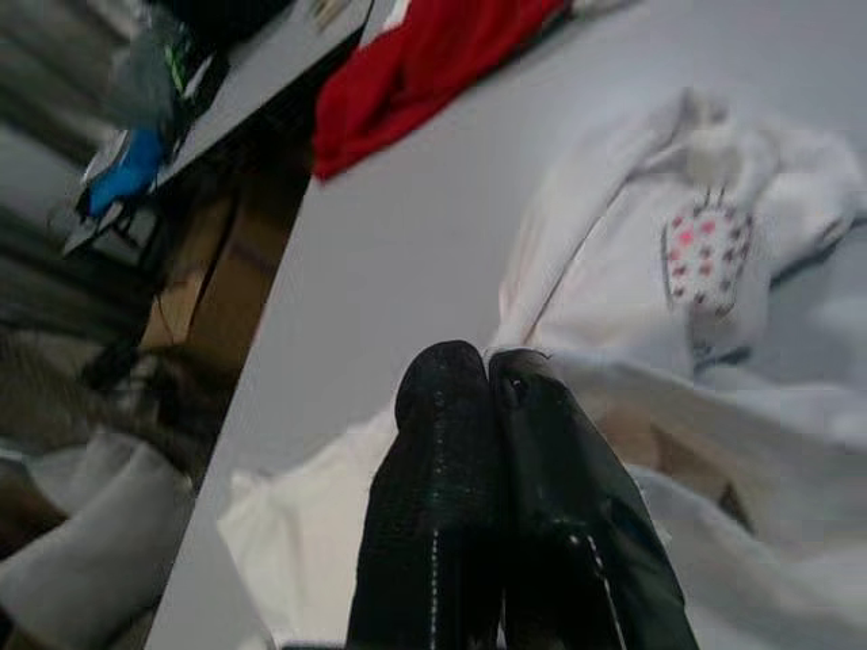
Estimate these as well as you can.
(1) Check whether the width of the star-print pocket is under 5 centimetres. Write 1 for yes and 0 for no.
Solution: 1
(2) Determine the distance from the star-print pocket at (706, 237) to the white cloth at (585, 298). Give it in centimetres. Just the number.
Solution: 5.5
